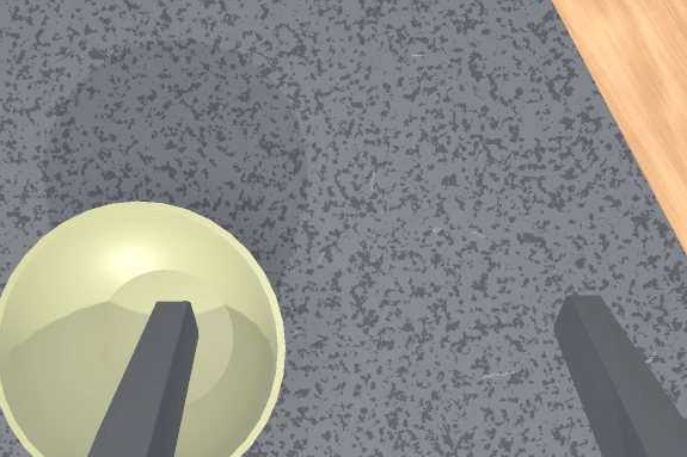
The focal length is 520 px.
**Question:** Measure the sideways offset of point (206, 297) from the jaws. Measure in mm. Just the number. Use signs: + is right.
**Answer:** -67

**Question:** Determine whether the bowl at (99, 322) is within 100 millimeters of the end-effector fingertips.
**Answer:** no

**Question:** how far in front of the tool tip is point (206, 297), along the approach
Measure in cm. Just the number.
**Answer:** 9.5

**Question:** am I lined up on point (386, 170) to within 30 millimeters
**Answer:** no

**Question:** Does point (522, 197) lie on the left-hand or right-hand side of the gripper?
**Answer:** right

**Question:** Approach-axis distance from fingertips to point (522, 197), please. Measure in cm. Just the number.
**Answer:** 12.4

